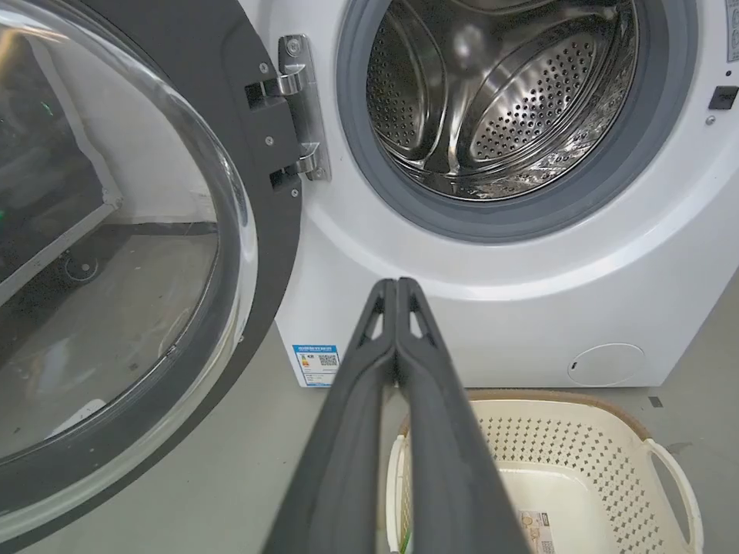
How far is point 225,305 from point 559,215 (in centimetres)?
36.3

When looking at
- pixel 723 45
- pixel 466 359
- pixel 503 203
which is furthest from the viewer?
pixel 466 359

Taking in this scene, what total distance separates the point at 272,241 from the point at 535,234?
30.0 cm

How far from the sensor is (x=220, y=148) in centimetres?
28.8

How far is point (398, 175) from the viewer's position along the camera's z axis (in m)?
0.422

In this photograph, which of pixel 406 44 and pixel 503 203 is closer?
pixel 503 203

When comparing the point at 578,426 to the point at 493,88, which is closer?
the point at 578,426

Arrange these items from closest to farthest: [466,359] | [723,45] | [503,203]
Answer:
[723,45] < [503,203] < [466,359]

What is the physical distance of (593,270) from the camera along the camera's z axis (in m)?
0.444

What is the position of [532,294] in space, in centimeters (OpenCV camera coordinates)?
(21.1, 2.4, 47.3)

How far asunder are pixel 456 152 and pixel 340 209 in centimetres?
40.1

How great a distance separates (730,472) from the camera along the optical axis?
48.3 cm

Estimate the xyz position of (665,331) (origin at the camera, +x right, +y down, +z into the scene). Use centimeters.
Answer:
(41.6, 7.8, 48.8)

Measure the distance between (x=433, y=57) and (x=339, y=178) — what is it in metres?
0.387

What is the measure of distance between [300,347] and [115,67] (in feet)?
1.428

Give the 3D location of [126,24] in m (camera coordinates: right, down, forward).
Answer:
(-0.145, -0.151, 0.226)

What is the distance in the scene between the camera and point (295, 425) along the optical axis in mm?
644

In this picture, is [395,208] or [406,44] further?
[406,44]

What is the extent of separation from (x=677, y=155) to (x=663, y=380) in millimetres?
393

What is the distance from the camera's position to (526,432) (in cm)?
50.2

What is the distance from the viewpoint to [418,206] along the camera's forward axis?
1.426ft

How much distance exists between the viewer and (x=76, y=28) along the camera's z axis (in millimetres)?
210

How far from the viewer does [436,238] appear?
1.502 ft
